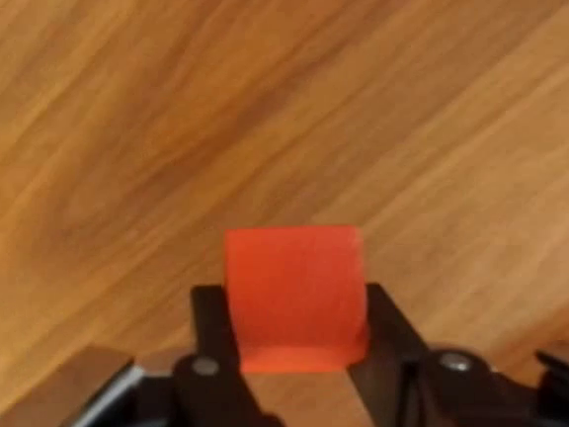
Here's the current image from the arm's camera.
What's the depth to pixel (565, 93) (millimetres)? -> 206 millimetres
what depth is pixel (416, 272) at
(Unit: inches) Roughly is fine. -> 9 inches
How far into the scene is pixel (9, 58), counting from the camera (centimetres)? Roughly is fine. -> 18 centimetres
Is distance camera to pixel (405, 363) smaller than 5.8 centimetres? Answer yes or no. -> No
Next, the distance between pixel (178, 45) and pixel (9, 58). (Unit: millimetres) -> 43 millimetres
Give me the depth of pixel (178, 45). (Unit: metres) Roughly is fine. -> 0.18 metres
